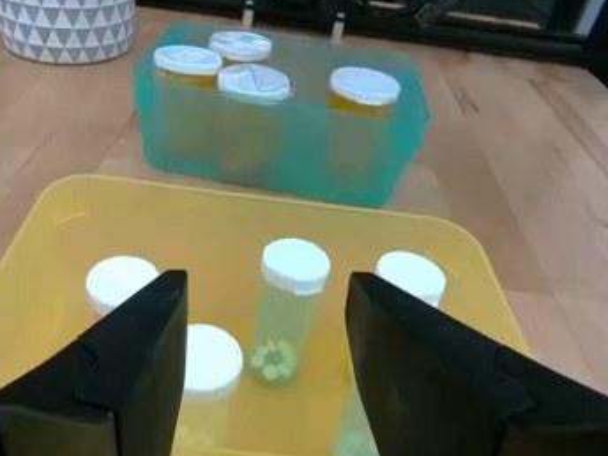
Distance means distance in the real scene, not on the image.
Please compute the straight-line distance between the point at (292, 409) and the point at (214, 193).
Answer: 3.9 in
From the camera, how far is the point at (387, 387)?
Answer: 3.5 in
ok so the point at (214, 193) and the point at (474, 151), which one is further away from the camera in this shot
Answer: the point at (474, 151)
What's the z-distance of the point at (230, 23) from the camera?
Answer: 26.3 in
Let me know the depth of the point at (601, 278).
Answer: 14.8 in
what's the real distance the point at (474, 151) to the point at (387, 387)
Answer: 16.9 in
